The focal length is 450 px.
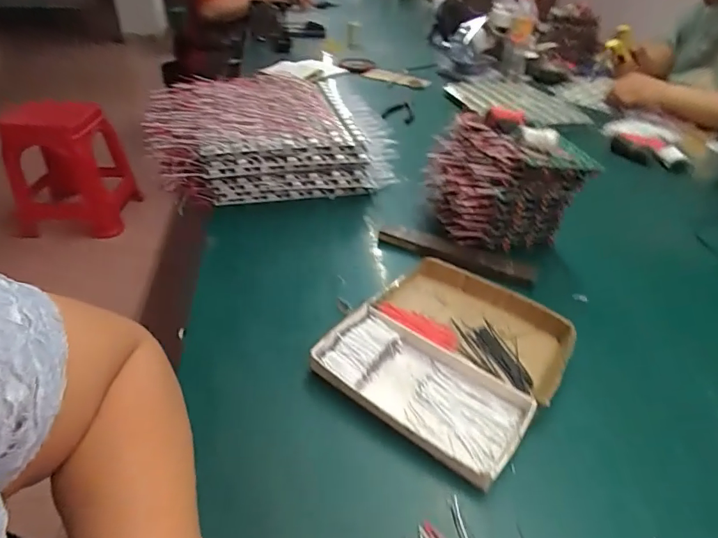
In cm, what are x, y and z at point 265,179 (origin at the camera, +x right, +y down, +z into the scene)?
(-13.6, -13.0, 65.3)

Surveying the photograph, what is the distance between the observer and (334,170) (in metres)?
0.67

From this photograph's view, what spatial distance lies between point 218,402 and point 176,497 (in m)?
0.17

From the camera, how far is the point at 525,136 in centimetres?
50.6

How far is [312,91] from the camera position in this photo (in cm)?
79.8

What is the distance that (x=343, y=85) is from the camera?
1234 mm

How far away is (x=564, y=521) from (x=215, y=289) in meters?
0.41

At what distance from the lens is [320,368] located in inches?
16.29

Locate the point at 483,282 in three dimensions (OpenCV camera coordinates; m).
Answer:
(0.139, 0.015, 0.501)

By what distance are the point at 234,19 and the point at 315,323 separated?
5.723 ft

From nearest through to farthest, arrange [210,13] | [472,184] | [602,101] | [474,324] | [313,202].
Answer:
[474,324]
[472,184]
[313,202]
[602,101]
[210,13]

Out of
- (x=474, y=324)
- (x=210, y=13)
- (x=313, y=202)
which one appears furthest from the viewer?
(x=210, y=13)

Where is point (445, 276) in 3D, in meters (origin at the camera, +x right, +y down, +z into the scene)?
(0.101, 0.009, 0.521)

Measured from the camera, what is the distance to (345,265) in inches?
21.87

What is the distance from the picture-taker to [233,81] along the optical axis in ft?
2.64

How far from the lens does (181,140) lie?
0.62 metres

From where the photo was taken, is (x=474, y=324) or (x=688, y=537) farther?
(x=474, y=324)

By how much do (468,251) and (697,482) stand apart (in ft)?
1.06

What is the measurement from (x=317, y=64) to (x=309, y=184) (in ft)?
2.45

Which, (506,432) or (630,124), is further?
(630,124)

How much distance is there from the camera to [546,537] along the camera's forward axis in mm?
319

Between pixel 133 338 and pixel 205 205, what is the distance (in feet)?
1.30

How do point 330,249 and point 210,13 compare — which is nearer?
point 330,249
